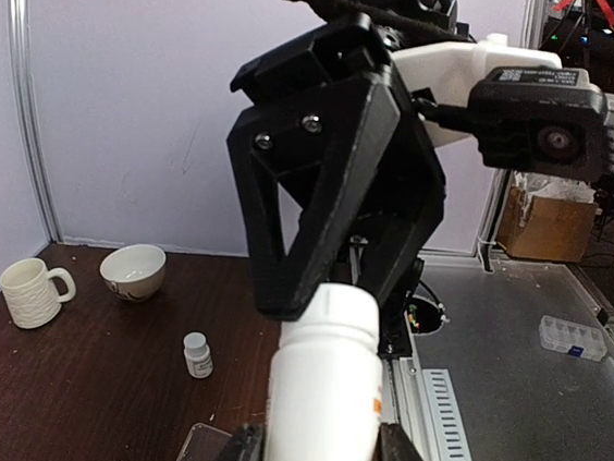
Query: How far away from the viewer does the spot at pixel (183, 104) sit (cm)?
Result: 65.1 centimeters
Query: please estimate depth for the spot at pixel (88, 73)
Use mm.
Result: 621 millimeters
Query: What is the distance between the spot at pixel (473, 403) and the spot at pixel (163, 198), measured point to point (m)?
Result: 0.687 meters
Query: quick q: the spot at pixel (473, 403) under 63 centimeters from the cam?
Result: yes
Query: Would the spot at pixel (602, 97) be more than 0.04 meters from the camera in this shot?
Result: yes
